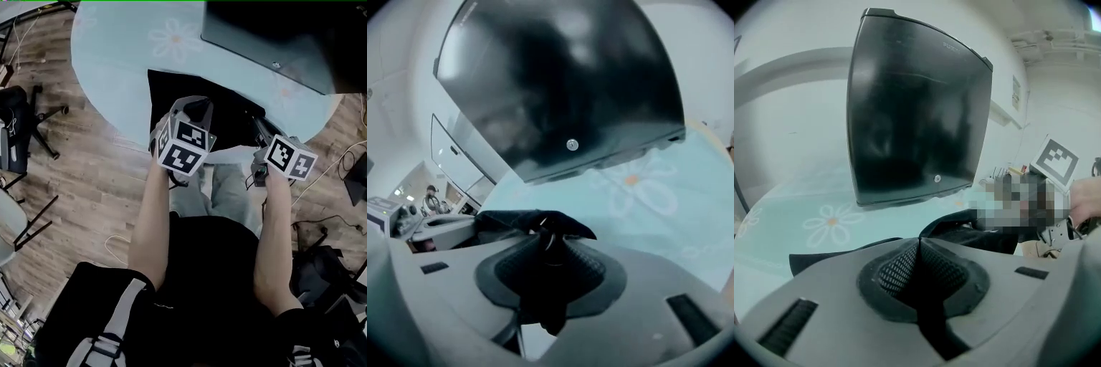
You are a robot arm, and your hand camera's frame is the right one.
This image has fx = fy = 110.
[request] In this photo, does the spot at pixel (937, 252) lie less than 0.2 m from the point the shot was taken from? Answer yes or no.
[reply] Yes.
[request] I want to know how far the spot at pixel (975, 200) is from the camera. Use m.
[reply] About 0.338 m.
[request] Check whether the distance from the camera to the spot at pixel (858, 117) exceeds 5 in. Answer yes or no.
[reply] Yes.
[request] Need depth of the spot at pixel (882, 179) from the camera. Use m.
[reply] About 0.233 m.
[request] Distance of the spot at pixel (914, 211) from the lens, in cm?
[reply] About 28.4 cm.
